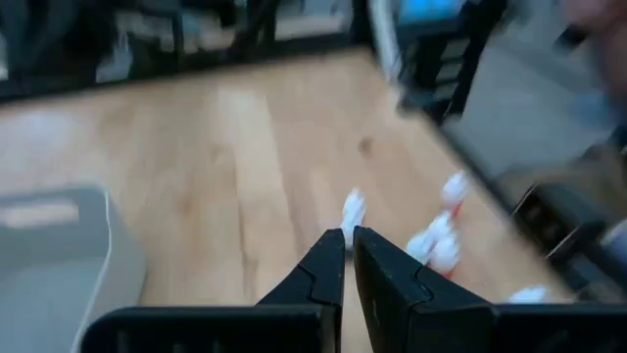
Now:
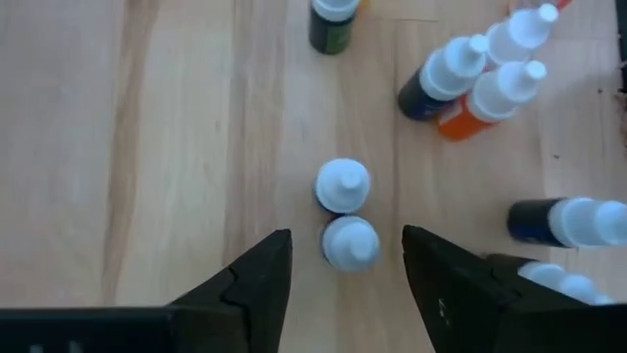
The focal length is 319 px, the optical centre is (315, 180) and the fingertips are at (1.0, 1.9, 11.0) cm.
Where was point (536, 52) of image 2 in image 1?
[449, 234]
